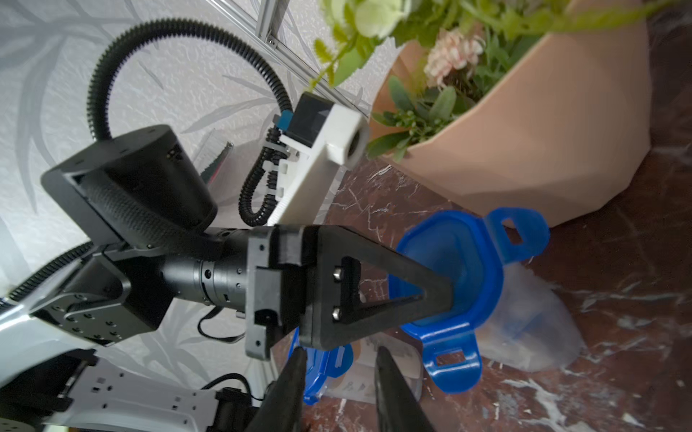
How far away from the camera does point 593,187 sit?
7.90 inches

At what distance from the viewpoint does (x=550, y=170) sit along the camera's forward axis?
0.598 feet

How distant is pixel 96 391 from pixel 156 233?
35.4 centimetres

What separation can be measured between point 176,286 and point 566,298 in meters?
0.319

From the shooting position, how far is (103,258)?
0.497ft

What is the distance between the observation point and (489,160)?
0.175m

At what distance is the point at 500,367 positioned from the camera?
0.763 ft

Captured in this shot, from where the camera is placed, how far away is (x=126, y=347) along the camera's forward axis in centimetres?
63.5

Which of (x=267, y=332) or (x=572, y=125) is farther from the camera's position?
(x=572, y=125)

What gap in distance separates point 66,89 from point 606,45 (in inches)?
34.98

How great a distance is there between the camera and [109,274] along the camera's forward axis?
159 millimetres

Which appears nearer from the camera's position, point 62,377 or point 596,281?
point 596,281

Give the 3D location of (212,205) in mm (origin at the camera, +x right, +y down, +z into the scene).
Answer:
(-88, -8, 170)

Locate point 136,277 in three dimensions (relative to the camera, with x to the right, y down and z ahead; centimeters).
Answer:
(-13.6, 3.8, 16.5)

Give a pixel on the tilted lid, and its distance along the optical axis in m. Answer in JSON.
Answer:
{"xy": [461, 261], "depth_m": 0.149}

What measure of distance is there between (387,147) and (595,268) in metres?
0.202

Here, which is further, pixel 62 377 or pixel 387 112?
pixel 62 377

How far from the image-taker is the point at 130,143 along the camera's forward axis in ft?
0.447
